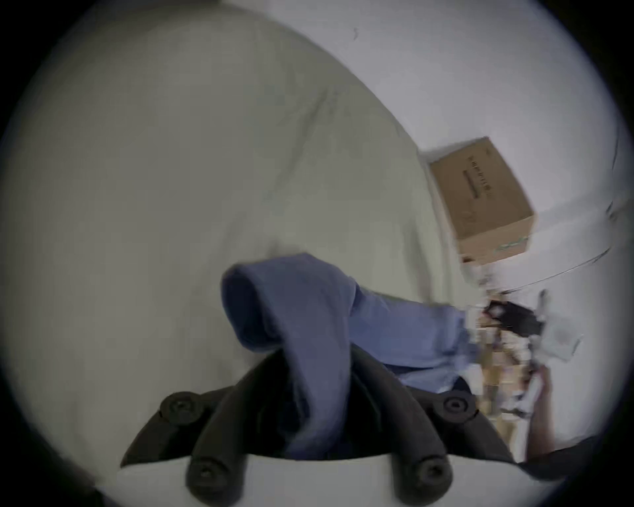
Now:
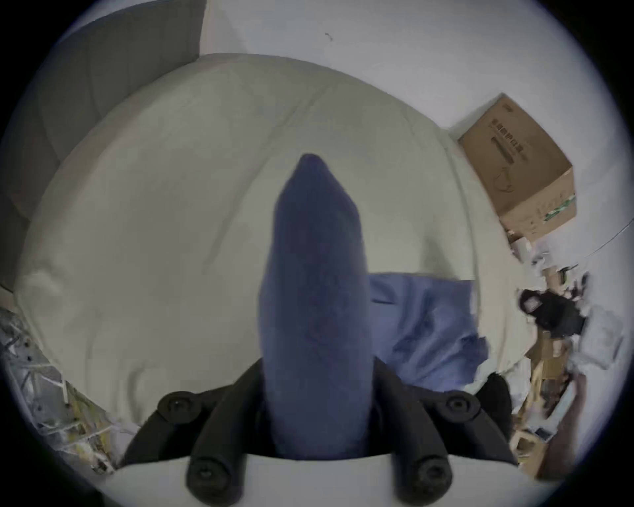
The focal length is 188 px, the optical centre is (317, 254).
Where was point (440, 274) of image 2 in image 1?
[425, 289]
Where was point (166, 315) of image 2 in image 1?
[191, 345]
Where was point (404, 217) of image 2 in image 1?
[406, 236]
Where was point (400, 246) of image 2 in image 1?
[404, 263]
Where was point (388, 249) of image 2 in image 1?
[398, 265]
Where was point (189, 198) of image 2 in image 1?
[217, 170]
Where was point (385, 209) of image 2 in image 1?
[394, 227]
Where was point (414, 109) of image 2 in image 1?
[403, 128]
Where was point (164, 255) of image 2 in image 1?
[180, 249]
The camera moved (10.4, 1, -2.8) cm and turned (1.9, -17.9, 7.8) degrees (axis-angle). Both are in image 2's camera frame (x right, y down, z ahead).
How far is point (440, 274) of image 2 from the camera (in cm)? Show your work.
In image 1: (425, 289)
Lens distortion: too large to triangulate
Depth ≈ 26.9 cm
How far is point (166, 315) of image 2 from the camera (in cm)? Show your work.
In image 1: (191, 345)
Lens distortion: too large to triangulate
Depth ≈ 13.5 cm
